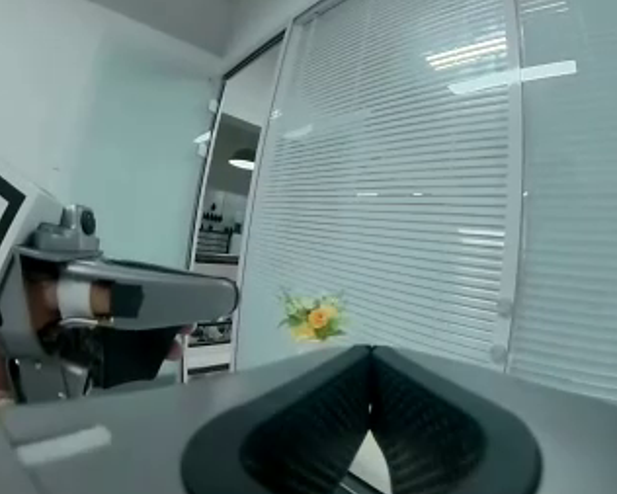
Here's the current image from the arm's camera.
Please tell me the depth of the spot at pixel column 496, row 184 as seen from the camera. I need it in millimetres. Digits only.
532

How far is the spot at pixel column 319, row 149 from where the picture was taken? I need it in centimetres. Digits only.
101.8

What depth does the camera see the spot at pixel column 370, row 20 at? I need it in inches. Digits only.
34.6

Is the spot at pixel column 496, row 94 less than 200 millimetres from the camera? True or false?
False.

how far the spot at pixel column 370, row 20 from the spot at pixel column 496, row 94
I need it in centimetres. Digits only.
64.3

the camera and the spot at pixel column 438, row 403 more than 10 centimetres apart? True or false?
False.

